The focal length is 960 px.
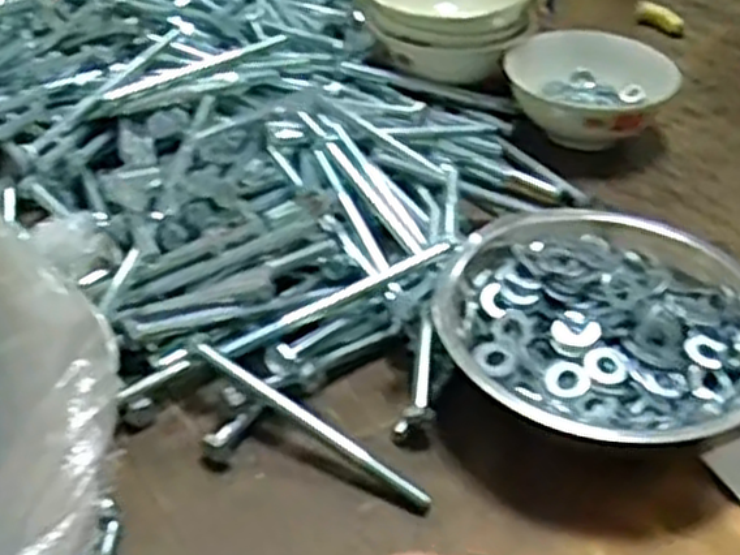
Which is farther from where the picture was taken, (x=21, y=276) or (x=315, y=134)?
(x=315, y=134)

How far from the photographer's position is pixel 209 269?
581mm

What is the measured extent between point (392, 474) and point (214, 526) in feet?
0.305

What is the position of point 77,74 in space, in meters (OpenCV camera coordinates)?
(-0.230, -0.159, 0.752)

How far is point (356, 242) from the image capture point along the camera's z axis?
598mm

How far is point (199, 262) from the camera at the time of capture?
0.579 metres

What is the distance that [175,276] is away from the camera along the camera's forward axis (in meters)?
0.579

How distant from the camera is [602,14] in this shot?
2.783 ft

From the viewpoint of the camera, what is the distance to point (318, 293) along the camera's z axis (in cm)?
59.2

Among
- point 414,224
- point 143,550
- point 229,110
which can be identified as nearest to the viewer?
point 143,550

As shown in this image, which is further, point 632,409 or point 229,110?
point 229,110

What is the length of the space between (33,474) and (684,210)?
1.646 feet

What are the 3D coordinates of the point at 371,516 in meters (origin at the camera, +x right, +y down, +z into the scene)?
(0.001, 0.120, 0.487)

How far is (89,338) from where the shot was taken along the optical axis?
15.85 inches

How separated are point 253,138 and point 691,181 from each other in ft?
1.101

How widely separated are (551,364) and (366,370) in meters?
0.108

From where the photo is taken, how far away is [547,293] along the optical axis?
22.22 inches

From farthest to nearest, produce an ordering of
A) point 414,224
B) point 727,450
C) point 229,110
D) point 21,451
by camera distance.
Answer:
point 229,110
point 414,224
point 727,450
point 21,451

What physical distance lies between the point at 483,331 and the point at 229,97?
29.8 cm

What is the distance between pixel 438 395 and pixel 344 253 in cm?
10.8

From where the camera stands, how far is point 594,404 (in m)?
0.522

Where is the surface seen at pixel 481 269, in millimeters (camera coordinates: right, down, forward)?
(67, -5, 575)

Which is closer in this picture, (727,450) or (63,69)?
(727,450)
